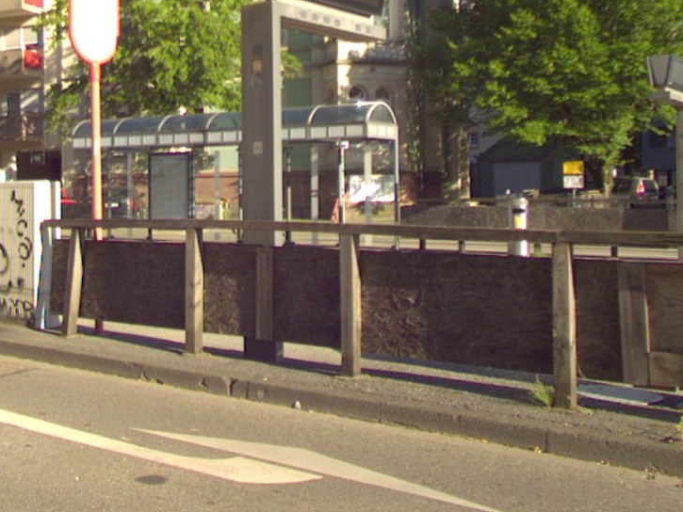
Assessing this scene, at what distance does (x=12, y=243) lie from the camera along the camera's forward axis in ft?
27.6

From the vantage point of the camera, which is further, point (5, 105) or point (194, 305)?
point (5, 105)

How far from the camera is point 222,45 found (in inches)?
1167

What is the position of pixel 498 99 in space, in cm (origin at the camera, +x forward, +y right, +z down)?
(3041, 482, -482)

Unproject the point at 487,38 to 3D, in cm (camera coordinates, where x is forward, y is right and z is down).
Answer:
(3261, 486, -720)

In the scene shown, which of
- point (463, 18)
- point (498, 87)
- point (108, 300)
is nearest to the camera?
point (108, 300)

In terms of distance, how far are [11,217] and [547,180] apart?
45392 mm

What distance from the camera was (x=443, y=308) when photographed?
619 centimetres

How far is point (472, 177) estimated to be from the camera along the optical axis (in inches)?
2078

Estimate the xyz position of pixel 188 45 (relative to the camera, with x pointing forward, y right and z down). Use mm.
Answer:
(29314, -4858, -6521)

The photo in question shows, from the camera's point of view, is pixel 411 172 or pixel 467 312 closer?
pixel 467 312

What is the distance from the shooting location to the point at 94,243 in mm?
7993

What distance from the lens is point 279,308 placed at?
271 inches

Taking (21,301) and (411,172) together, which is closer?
(21,301)

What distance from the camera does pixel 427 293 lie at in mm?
6247

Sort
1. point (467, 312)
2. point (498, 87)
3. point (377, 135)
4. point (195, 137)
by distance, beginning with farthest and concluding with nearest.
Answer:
point (498, 87) > point (195, 137) > point (377, 135) > point (467, 312)

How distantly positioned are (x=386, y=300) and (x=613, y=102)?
27.2 meters

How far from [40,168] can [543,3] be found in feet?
86.3

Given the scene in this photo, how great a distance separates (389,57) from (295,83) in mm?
3629

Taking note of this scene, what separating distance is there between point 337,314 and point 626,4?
83.2ft

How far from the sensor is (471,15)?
36542 mm

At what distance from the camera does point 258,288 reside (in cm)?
698

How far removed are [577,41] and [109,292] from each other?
2443 cm
